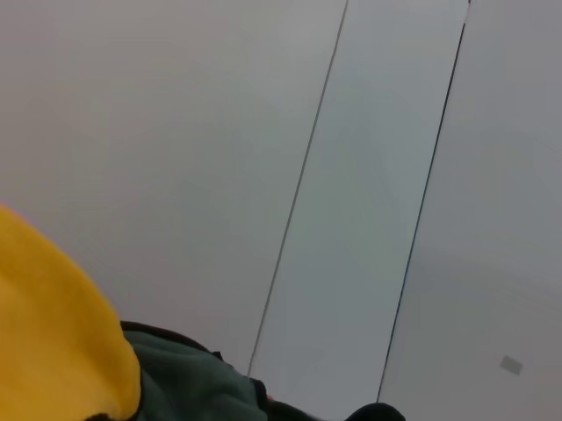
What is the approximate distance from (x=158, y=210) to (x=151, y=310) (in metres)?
0.09

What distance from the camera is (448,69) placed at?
0.97m

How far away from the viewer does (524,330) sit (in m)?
0.85

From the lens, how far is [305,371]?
698 millimetres

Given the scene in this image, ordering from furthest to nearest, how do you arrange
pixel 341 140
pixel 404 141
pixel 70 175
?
pixel 404 141, pixel 341 140, pixel 70 175

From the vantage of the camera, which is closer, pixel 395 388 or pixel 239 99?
pixel 239 99

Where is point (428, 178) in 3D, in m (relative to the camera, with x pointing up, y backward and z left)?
(0.062, -0.963, -0.276)

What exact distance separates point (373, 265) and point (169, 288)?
1.393ft

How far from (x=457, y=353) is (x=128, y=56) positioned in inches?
28.04

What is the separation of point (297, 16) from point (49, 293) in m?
0.45

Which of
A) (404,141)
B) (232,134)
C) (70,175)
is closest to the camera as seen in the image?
(70,175)

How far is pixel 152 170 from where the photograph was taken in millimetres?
455

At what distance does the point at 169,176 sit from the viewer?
47.2 centimetres

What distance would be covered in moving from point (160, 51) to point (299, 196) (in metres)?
0.25

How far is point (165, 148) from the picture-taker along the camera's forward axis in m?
0.46

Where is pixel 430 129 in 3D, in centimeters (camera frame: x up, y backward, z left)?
(14.7, -93.9, -27.1)

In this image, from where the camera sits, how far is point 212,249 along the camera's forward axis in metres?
0.53

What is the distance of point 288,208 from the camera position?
619mm

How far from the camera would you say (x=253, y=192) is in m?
0.56

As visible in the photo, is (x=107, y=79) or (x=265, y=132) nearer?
(x=107, y=79)

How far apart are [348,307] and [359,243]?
3.72 inches

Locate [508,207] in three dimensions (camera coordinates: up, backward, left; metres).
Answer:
(0.010, -0.902, -0.390)

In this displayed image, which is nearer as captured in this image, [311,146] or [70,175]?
[70,175]
